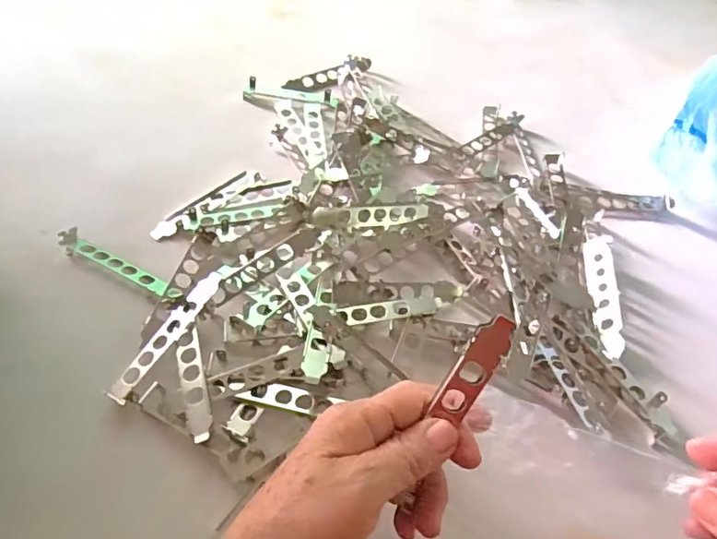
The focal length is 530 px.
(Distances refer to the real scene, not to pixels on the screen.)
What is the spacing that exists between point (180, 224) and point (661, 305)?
44.1cm

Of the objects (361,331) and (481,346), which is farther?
(361,331)

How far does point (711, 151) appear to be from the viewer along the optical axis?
1.663 ft

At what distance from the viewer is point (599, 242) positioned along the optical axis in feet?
1.589

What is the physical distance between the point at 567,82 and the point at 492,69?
98 mm

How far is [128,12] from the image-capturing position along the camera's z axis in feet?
2.288

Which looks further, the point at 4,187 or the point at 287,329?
the point at 4,187

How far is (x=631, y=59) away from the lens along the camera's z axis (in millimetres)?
714

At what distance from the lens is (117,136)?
2.010 ft

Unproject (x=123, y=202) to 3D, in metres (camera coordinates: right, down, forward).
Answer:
(-0.237, -0.068, 0.536)

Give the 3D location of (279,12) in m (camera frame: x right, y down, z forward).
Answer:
(-0.107, -0.348, 0.717)

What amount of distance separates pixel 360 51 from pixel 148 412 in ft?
1.786

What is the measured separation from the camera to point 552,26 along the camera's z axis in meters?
0.750

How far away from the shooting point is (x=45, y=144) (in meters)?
0.579

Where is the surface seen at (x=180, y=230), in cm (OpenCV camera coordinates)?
(-16.1, -3.5, 47.7)

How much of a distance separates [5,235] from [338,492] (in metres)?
0.390

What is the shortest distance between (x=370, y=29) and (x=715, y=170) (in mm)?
461

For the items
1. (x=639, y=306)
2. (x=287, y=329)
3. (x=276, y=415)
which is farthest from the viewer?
(x=639, y=306)

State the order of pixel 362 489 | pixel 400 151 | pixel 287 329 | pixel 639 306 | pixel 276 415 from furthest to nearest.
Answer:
1. pixel 400 151
2. pixel 639 306
3. pixel 287 329
4. pixel 276 415
5. pixel 362 489

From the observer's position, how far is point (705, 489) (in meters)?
0.282

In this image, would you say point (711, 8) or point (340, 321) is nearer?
point (340, 321)

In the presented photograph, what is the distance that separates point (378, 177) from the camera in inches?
20.92

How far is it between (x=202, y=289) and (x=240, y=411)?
0.339 ft
